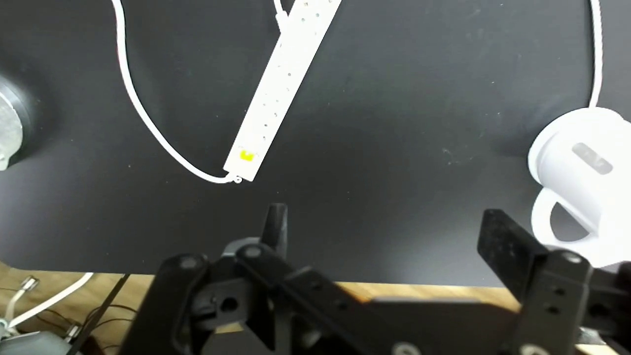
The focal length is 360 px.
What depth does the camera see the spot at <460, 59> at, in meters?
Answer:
0.494 meters
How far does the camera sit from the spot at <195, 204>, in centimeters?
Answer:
64.3 centimeters
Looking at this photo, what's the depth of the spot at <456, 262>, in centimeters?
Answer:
68.2 centimeters
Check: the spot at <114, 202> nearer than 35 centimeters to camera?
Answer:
no
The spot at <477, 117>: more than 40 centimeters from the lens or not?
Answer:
yes
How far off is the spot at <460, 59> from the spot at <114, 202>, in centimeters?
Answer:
61.5 centimeters
